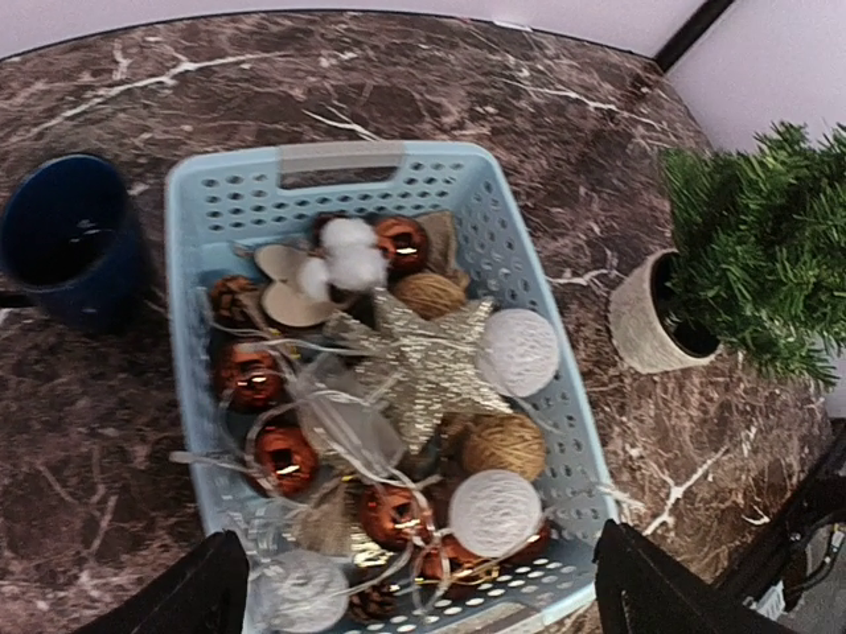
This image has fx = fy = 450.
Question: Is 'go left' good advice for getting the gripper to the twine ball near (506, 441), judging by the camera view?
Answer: No

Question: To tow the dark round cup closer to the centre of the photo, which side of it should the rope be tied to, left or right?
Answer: Right

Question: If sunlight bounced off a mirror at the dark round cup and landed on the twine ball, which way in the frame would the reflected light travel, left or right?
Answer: Right

